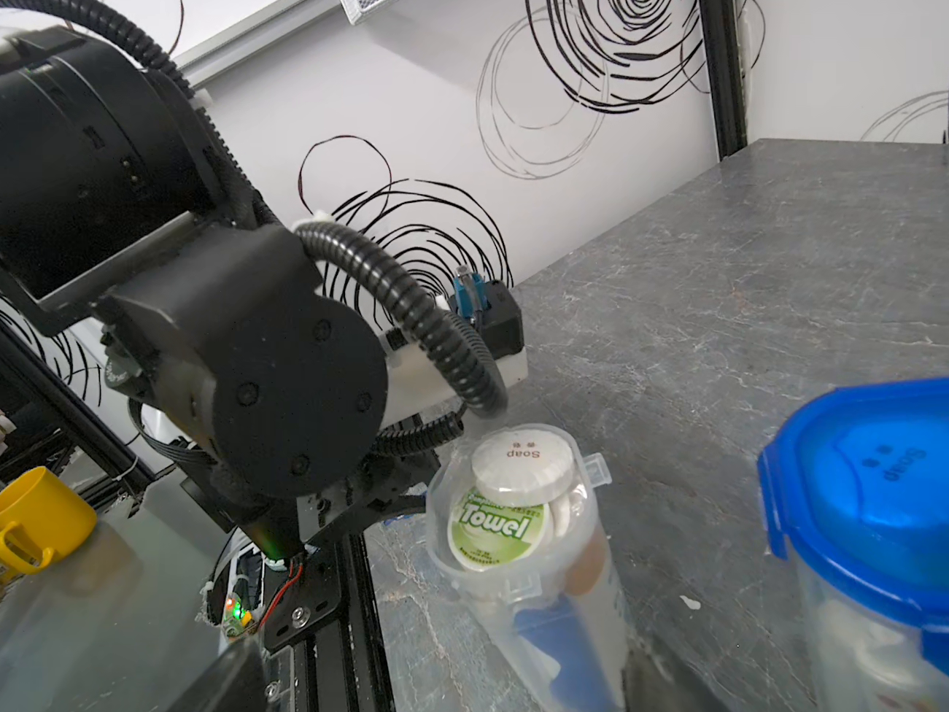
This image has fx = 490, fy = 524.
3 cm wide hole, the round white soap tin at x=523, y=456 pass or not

no

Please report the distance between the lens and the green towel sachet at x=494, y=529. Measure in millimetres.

204 mm

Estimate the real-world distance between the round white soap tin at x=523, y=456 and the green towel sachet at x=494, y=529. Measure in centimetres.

3.2 cm

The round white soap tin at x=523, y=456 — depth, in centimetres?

21.4 cm

